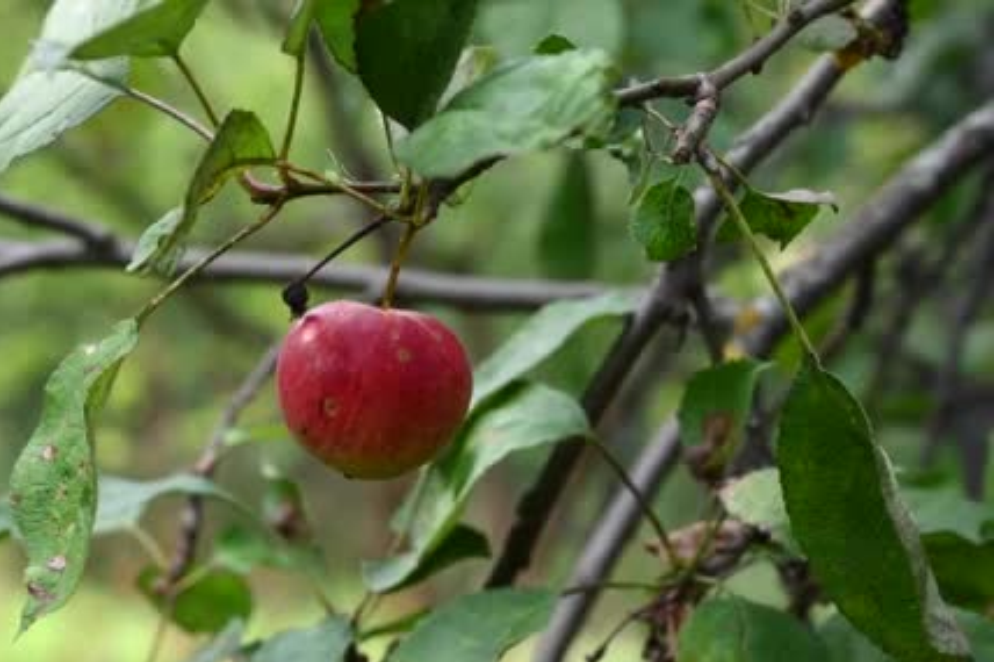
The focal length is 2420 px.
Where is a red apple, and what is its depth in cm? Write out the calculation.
Location: (372, 386)
Edge pixels: (279, 368), (467, 407)
Size in the image = sqrt((467 - 279)^2 + (407 - 368)^2) = 192 px
True size: about 4.8 cm
Depth = focal length * true size / size in the image = 2420 * 4.8 / 192 = 60.5 cm
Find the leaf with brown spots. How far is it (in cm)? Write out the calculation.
Location: (63, 475)
Edge pixels: (26, 630), (119, 324)
Size in the image = sqrt((119 - 26)^2 + (630 - 324)^2) = 320 px
True size: about 7.5 cm
Depth = focal length * true size / size in the image = 2420 * 7.5 / 320 = 56.7 cm
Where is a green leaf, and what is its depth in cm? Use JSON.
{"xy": [862, 533], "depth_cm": 58.4}
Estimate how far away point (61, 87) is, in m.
0.61
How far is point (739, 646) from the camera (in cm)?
68.4
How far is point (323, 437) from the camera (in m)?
0.60
